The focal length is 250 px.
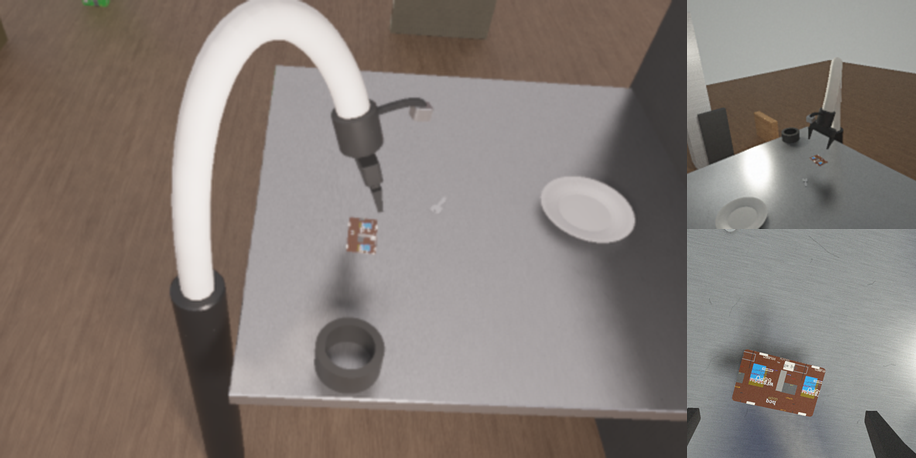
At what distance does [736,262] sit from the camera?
0.228 meters

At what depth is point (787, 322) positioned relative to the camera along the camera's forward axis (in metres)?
0.244

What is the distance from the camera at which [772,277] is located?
236mm

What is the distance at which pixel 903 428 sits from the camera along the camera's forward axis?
283mm

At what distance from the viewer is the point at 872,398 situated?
0.271 metres

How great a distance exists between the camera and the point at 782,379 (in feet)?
0.819

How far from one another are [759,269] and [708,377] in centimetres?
11.5

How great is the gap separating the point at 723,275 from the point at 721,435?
159 millimetres

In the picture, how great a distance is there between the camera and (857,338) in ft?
0.849

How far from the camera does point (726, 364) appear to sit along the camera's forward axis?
239mm

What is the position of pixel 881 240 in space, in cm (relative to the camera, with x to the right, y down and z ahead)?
(8.0, -10.4, 24.9)

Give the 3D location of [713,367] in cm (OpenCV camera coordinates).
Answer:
(-8.6, 2.4, 23.7)

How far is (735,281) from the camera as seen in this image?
230 millimetres

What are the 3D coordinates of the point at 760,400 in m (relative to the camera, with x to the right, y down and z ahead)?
(-0.042, 0.058, 0.249)

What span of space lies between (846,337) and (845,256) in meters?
0.081
